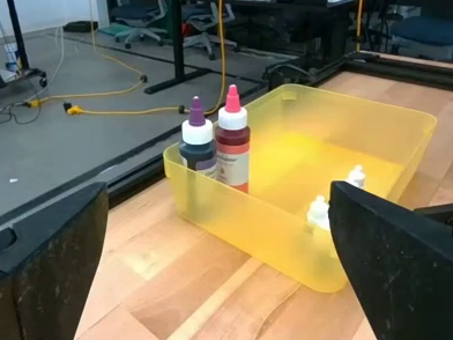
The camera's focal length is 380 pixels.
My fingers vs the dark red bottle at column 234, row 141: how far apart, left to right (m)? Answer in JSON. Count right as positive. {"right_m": 0.035}
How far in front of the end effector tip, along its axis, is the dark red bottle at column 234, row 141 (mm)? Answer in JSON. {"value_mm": 239}
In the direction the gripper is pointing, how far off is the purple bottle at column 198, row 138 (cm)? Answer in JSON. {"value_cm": 21.8}
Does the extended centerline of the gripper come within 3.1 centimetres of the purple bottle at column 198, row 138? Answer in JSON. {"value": false}
